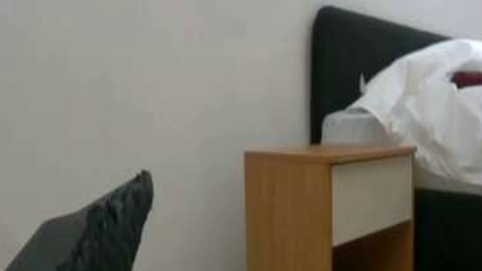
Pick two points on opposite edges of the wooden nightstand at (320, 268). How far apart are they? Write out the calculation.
Real span ≈ 47.8 cm
Endpoints: (248, 268), (411, 268)
Span in the image = 411 - 248 = 163 px
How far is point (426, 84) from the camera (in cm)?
133.7
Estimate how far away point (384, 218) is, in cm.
112.6
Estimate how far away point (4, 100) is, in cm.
96.4
